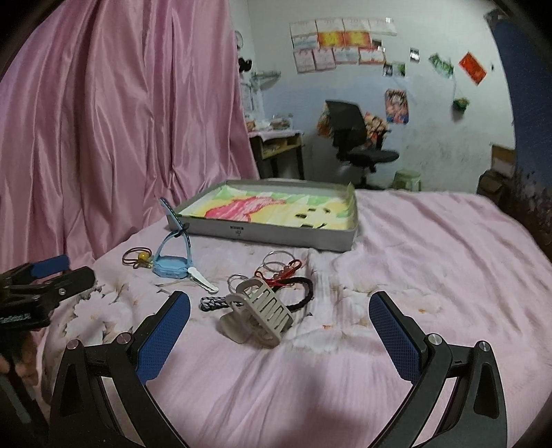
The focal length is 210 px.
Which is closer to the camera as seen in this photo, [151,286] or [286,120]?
[151,286]

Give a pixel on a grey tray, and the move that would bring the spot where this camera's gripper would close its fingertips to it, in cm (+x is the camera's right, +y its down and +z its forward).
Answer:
(276,236), offset (-0.3, -3.0, 19.3)

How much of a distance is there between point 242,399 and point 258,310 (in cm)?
7.4

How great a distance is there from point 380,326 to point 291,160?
226.4cm

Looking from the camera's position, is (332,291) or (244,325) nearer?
(244,325)

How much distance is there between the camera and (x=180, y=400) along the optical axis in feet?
0.350

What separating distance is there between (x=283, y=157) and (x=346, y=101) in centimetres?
92.4

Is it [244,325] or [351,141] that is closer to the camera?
[244,325]

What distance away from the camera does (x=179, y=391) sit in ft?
0.377

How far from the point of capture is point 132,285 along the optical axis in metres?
0.200

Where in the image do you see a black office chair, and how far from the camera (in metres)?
[355,137], 1.642 metres

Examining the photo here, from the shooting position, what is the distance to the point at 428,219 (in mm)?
366

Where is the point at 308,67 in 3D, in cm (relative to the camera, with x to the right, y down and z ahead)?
(32.4, -170.7, 167.6)

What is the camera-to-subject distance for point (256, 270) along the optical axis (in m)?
0.278

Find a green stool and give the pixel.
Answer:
(407, 179)

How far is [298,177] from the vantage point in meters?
2.244

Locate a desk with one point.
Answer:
(276, 148)

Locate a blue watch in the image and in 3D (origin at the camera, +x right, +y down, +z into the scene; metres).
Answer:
[171, 263], at (-0.144, 0.042, 0.260)

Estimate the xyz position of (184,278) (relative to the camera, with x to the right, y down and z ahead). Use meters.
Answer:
(-0.122, 0.061, 0.256)

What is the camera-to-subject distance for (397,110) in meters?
1.607

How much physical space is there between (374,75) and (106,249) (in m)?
2.413

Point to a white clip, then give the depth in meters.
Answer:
[202, 278], 0.251 meters

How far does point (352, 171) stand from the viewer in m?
2.055
